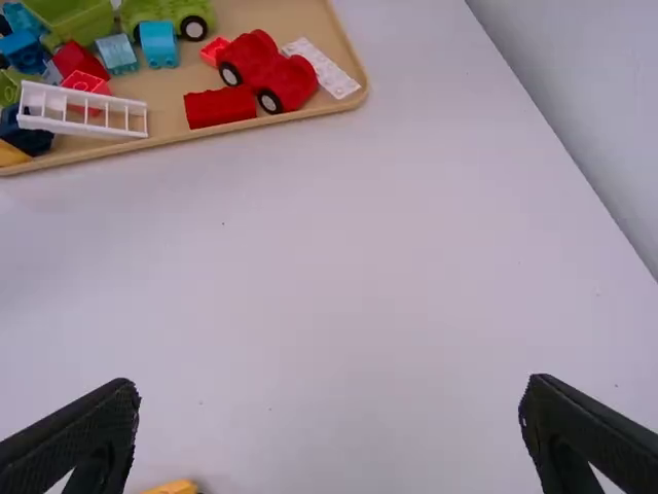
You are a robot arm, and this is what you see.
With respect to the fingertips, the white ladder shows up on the left side of the frame.
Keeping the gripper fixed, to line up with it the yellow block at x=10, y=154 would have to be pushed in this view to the right.
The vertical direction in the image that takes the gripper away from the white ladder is down.
